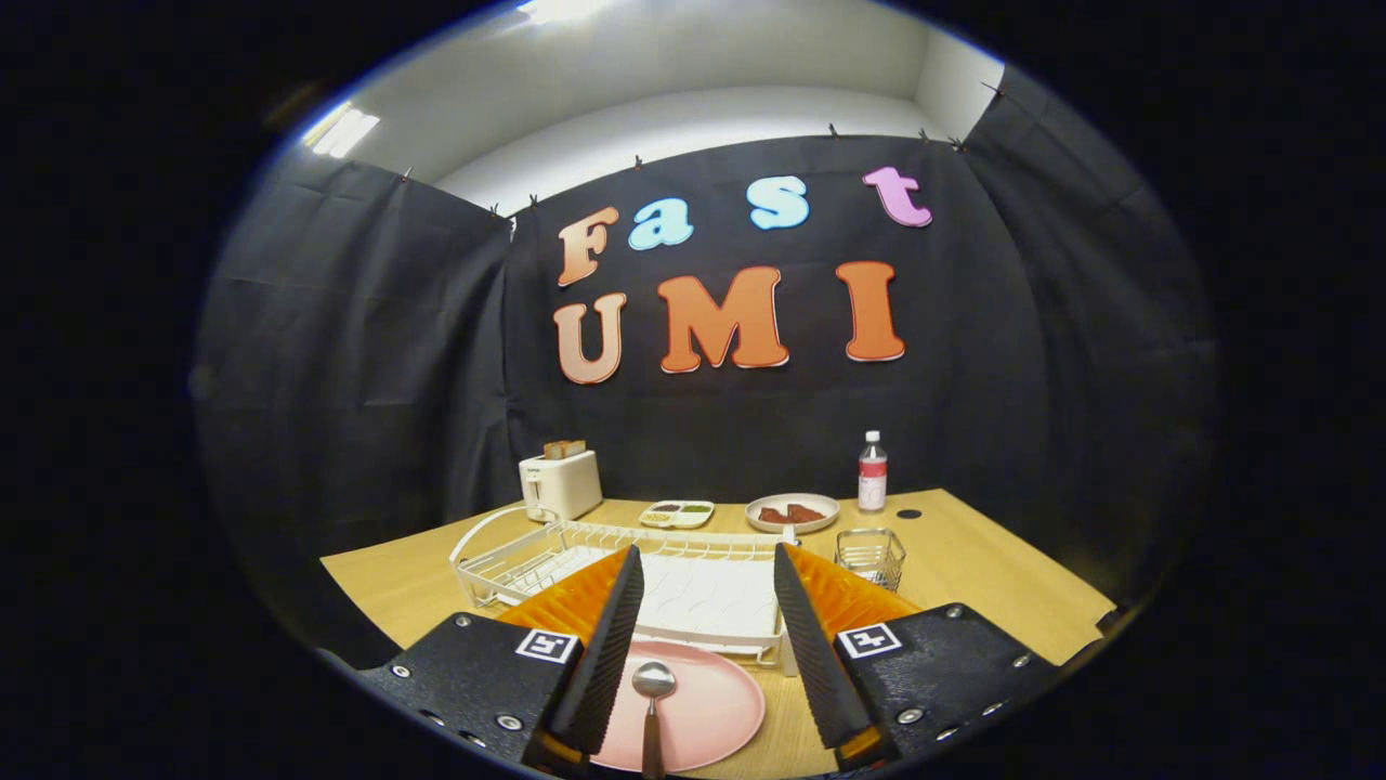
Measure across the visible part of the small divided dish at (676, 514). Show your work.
Actual size ≈ 15.5 cm
Opposite edges: (640, 515), (713, 515)
Apparent size = 713 − 640 = 73 px
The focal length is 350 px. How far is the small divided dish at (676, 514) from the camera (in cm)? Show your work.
Depth = focal length × actual size / apparent size = 350 × 15.5 / 73 = 74.3 cm
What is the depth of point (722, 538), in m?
0.484
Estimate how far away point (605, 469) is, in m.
0.991
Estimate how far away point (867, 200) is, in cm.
79.5
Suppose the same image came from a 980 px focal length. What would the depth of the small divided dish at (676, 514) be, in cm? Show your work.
Depth = focal length × actual size / apparent size = 980 × 15.5 / 73 = 208.1 cm
